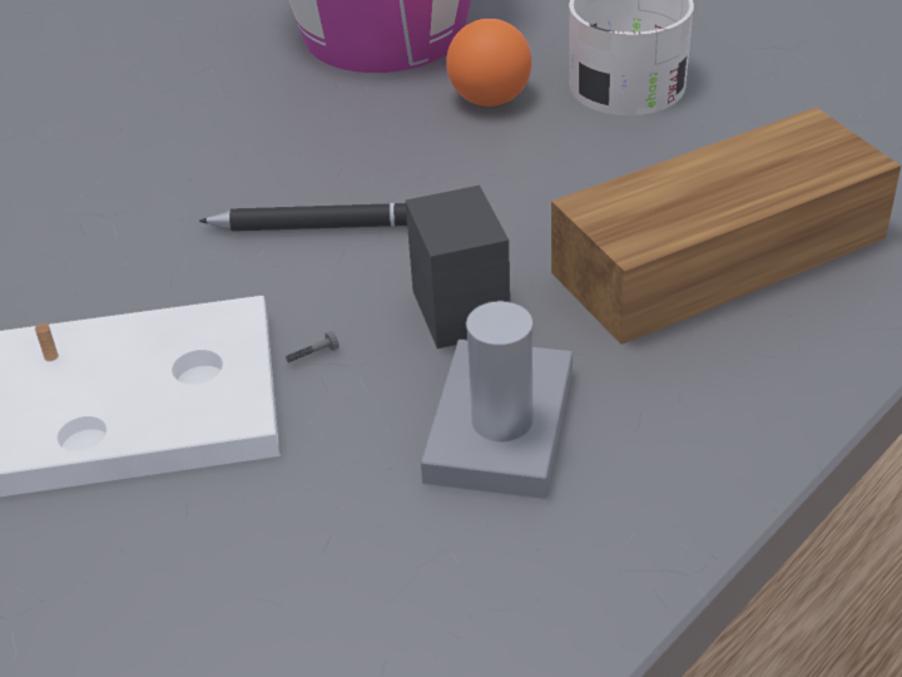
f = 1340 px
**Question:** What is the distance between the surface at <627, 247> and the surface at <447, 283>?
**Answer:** 6.7cm

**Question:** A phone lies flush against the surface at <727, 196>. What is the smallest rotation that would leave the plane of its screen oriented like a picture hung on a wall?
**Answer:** 90°

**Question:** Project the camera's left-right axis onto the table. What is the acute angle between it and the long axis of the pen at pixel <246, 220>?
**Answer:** 0°

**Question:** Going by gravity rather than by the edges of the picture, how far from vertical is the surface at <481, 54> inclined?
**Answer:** 40°

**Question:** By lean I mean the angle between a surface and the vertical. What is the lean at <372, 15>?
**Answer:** 12°

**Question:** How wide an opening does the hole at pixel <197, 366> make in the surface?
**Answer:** 1.9cm

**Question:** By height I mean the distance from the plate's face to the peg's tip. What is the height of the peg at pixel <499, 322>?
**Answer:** 4.4cm

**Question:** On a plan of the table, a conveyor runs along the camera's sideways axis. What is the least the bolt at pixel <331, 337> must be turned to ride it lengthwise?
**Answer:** 31°

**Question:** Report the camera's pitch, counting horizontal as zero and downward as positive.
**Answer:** 41°

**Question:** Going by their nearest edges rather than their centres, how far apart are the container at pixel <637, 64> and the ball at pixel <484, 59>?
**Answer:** 1.9cm

